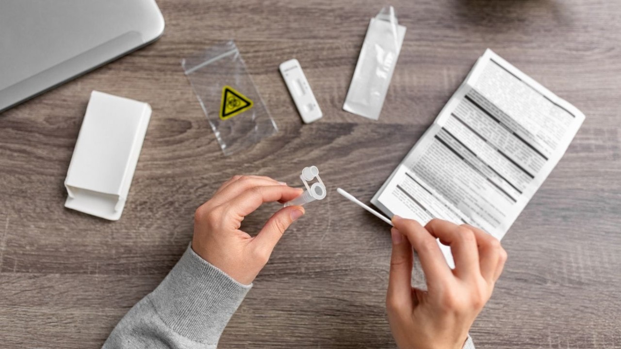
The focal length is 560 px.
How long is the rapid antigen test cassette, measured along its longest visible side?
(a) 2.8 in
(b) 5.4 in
(a) 2.8 in
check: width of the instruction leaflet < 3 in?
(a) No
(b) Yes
(a) No
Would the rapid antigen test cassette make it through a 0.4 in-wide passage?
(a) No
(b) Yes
(a) No
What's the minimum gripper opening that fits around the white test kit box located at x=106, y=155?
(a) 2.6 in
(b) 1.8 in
(a) 2.6 in
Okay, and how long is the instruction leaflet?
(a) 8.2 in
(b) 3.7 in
(a) 8.2 in
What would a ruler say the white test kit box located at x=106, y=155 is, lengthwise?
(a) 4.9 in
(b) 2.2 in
(a) 4.9 in
